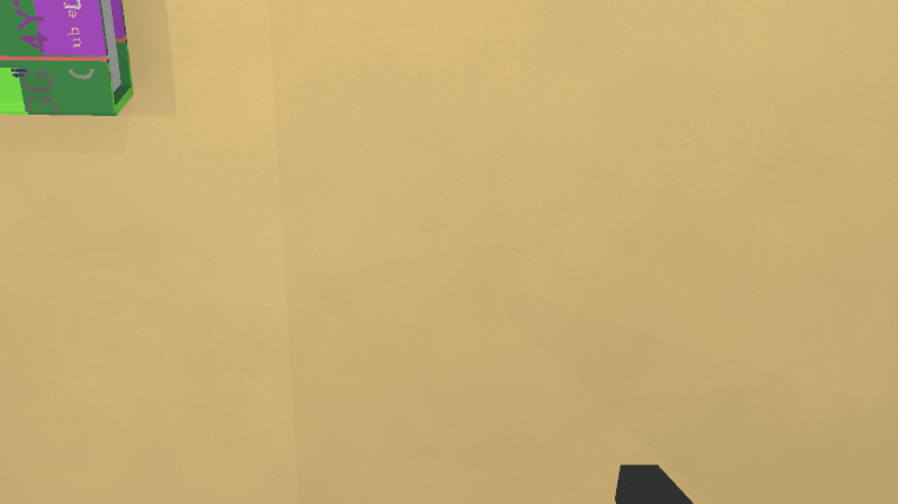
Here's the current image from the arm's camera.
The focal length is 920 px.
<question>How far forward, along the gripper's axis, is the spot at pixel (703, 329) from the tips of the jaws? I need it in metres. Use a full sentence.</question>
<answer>For the fingertips to be even with the spot at pixel (703, 329), the arm must advance 0.100 metres.</answer>
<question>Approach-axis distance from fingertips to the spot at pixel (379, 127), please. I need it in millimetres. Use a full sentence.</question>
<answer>The remaining forward travel before the fingers are even with the spot at pixel (379, 127) is 104 millimetres.</answer>
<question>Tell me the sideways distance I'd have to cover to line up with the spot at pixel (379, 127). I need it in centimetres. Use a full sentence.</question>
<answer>The sideways correction needed to align the end effector with the spot at pixel (379, 127) is 1.5 centimetres to the right.</answer>
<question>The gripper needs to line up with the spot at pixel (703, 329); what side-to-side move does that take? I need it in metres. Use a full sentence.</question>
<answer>The lateral shift required before the jaws line up with the spot at pixel (703, 329) is 0.087 metres to the right.</answer>
